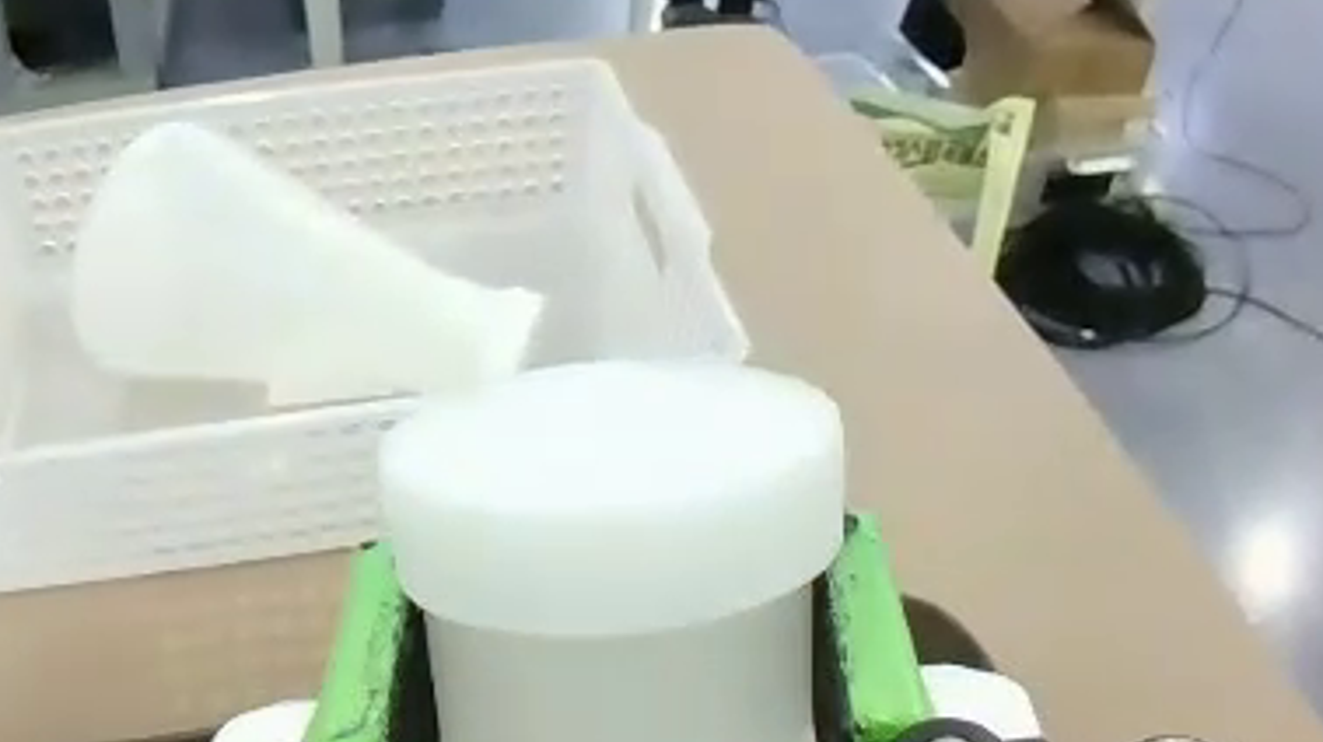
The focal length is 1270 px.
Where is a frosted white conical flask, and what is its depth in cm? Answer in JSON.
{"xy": [614, 533], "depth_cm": 11.4}
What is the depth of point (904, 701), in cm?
11.2
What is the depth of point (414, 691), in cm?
12.5
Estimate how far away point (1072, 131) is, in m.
2.066
